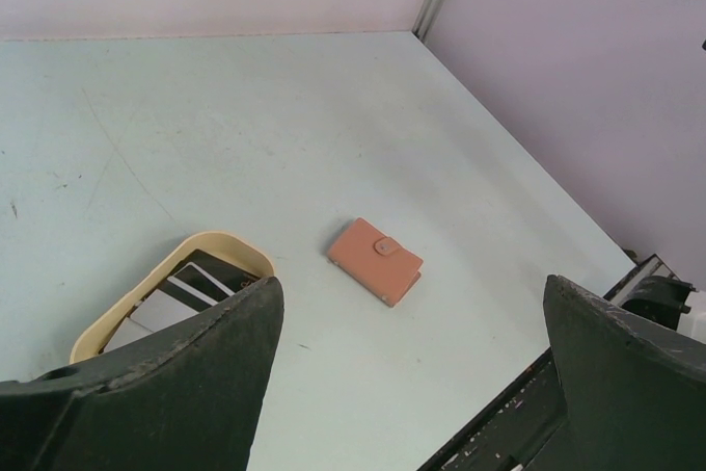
To slide the tan tray at (221, 244) toward the centre of the photo, which side of it should I push, left or right?

Left.

Compared with panning right, does panning the camera left carry more or less chance of the tan tray at (221, 244) blocking the middle of the view?

More.

